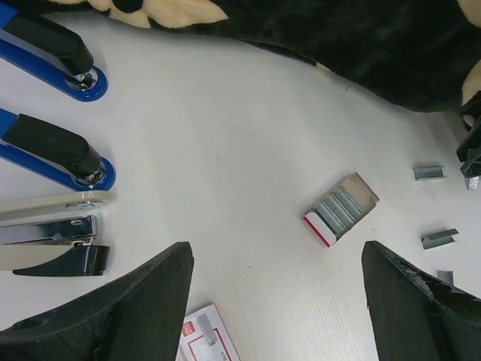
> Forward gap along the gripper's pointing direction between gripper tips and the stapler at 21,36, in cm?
21.6 centimetres
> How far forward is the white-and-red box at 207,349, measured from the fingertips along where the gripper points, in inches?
0.9 inches
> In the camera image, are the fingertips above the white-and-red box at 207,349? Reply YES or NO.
YES
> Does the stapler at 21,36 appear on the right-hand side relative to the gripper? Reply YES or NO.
NO
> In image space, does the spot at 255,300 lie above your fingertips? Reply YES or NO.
NO
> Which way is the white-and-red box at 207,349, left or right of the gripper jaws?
Left
